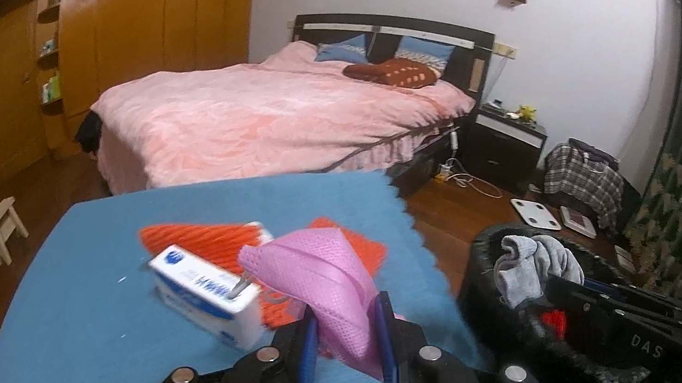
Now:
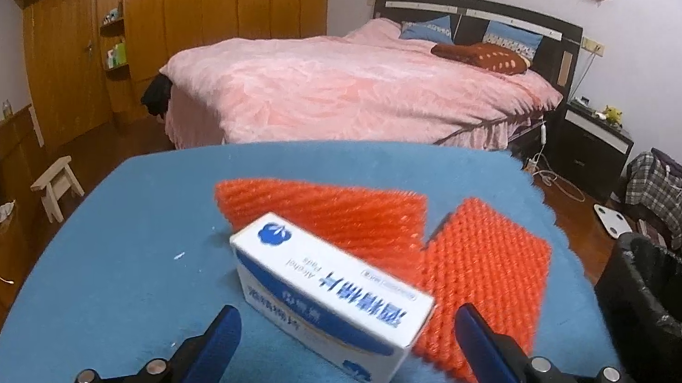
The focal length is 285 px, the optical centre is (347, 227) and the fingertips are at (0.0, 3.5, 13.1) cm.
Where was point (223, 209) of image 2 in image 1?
[146, 245]
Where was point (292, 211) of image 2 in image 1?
[185, 243]
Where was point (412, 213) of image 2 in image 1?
[251, 237]
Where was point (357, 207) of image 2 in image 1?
[220, 237]
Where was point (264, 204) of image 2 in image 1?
[169, 240]
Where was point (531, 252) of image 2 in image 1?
[364, 253]
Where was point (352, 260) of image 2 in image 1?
[216, 269]
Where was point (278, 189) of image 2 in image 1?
[176, 230]
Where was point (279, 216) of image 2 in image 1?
[178, 246]
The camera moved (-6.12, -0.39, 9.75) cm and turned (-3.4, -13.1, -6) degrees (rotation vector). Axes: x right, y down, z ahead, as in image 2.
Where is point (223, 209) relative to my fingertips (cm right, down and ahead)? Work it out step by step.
Same point in image 1: (146, 245)
Lens distortion: too large to triangulate
Depth by eye ≈ 16.8 cm
Right of the camera ≈ -7.9 cm
Down from the camera ≈ -1.2 cm
From the fingertips = (right, down, depth) - fingertips = (-7.9, -1.2, 16.8) - (0.0, 3.5, 13.1) = (-7.9, -4.7, 3.7) cm
Between the fingers? no
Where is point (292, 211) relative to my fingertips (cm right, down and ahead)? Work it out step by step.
Same point in image 1: (185, 243)
Lens distortion: too large to triangulate
Depth by eye ≈ 15.7 cm
Right of the camera = (x - centre x) · depth / focal length = (292 - 347) · 15.7 / 285 = -3.0 cm
Down from the camera = (y - centre y) · depth / focal length = (211 - 227) · 15.7 / 285 = -0.9 cm
From the fingertips = (right, down, depth) - fingertips = (-3.0, -0.9, 15.7) - (0.0, 3.5, 13.1) = (-3.0, -4.4, 2.6) cm
Between the fingers? no
